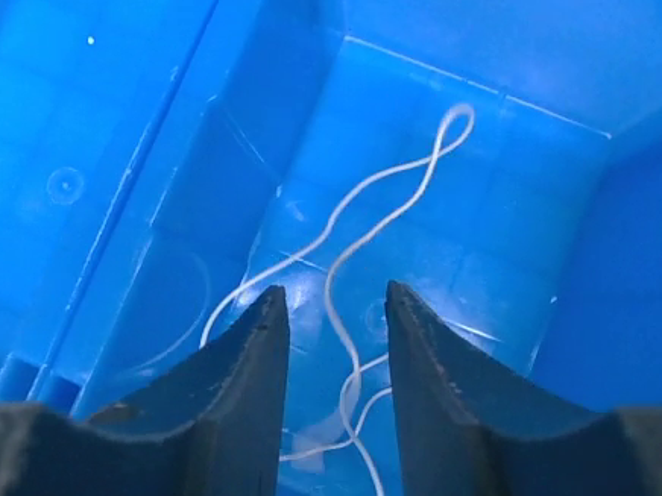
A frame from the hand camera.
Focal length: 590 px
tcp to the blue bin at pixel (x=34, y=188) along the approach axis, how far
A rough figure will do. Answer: Approximately 98 mm.
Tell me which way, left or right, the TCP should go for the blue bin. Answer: Left, that's it.
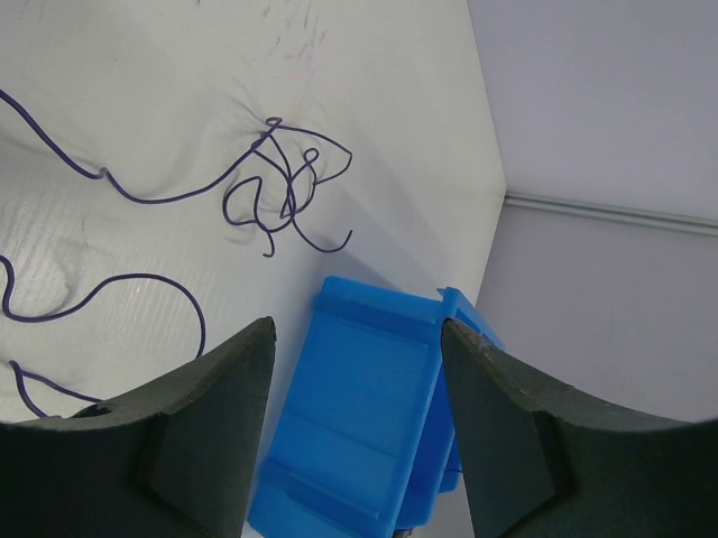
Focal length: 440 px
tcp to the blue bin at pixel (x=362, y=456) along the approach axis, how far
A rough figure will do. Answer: Approximately 16 mm.
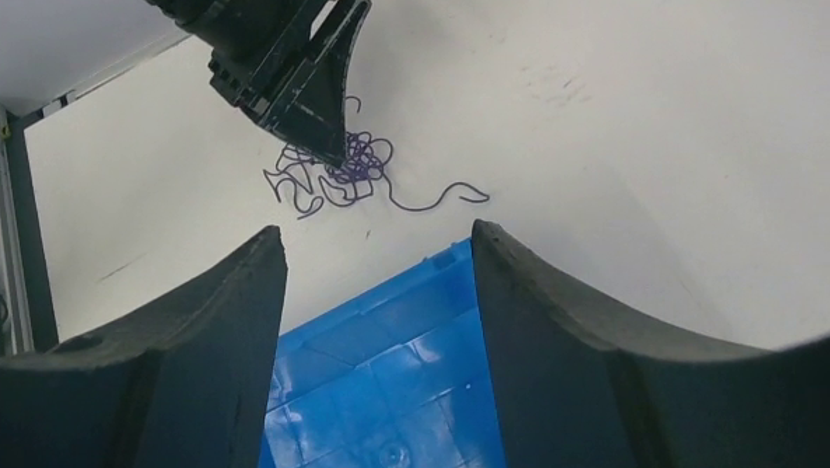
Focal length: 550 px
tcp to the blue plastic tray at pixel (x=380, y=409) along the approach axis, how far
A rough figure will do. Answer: Approximately 29 mm.
